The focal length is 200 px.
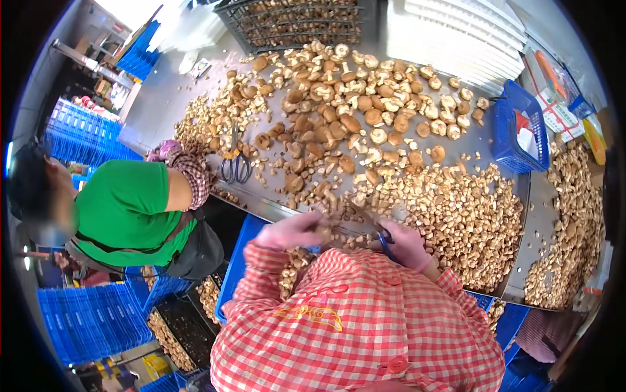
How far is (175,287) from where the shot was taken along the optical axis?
1.07 meters

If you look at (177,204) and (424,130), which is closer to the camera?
(177,204)

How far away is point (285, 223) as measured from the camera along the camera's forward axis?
37.8 cm

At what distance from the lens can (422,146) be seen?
1.616ft

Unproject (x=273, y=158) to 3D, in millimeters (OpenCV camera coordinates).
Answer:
(-119, -105, 585)

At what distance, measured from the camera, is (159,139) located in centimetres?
72.9

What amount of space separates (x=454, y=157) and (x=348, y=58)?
1.604ft

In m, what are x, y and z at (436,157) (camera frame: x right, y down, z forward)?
(0.334, -0.099, 0.460)

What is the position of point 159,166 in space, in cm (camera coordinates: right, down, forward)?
(-33.8, -6.0, 34.0)

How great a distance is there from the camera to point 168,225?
1.363 feet

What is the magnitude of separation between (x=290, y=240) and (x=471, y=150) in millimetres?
570

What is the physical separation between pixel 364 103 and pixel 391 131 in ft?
0.36

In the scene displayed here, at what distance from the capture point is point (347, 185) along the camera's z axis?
1.756 ft

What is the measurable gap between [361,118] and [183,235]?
2.052ft

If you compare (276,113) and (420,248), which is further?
(276,113)

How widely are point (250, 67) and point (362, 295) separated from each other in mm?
828

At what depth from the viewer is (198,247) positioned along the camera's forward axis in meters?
0.49

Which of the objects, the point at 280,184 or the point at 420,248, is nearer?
the point at 420,248

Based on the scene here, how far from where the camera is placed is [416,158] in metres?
0.46

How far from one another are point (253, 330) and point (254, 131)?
59.1 centimetres

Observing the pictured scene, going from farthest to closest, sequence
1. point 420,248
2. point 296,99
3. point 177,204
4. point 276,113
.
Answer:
point 276,113 → point 296,99 → point 177,204 → point 420,248

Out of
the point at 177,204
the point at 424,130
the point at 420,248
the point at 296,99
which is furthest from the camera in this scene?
the point at 296,99

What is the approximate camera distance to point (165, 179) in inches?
13.37
